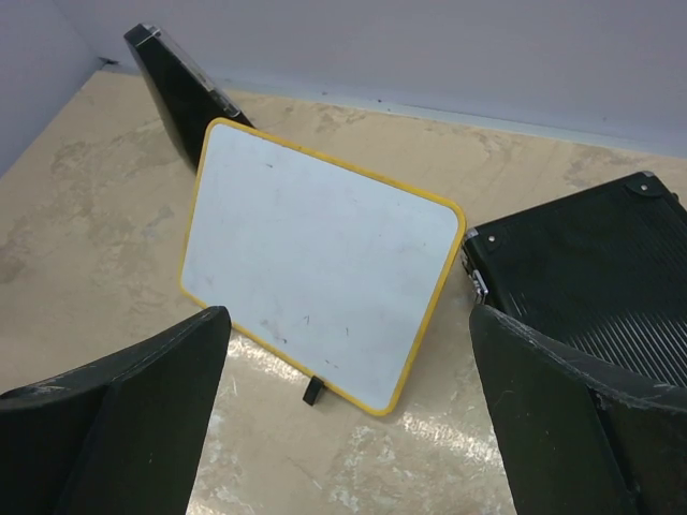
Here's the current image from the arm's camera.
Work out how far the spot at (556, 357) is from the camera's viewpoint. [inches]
Around 3.9in.

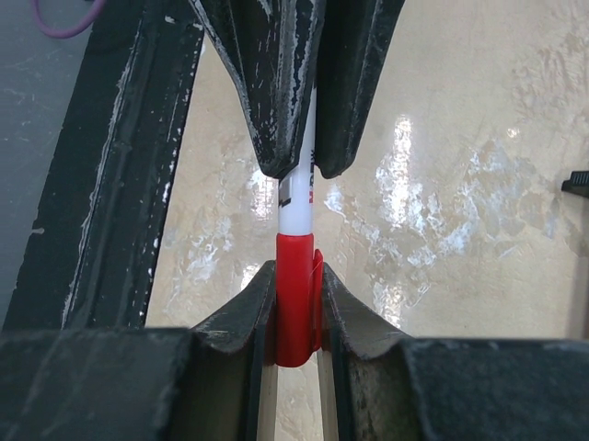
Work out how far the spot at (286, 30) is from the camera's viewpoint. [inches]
Around 3.0in.

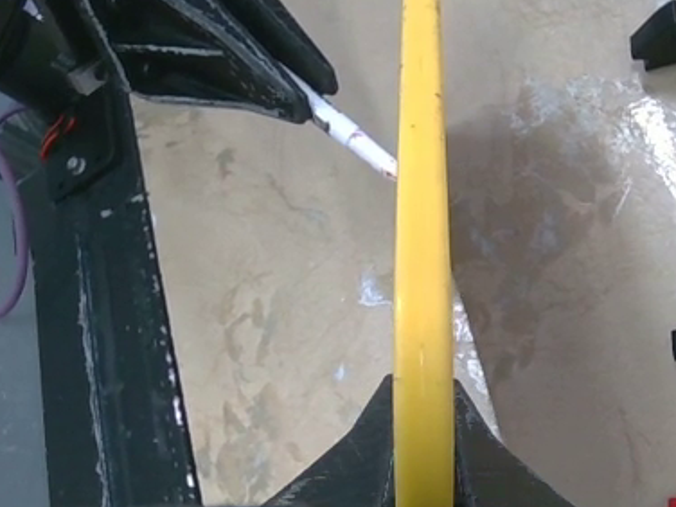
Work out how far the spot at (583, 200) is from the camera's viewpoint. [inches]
Around 13.3in.

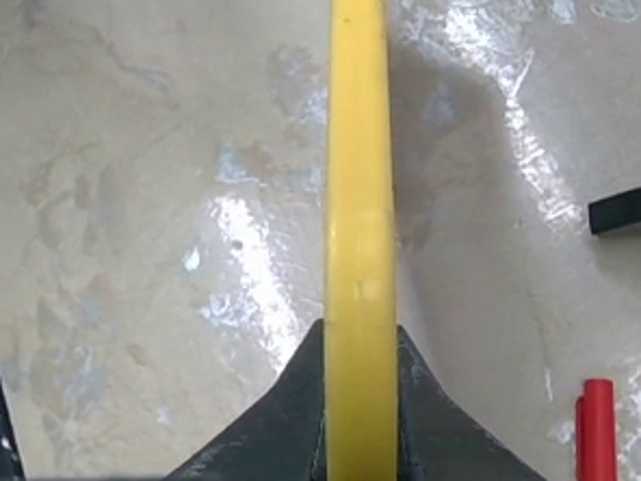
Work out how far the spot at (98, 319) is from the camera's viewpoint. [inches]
Around 15.8in.

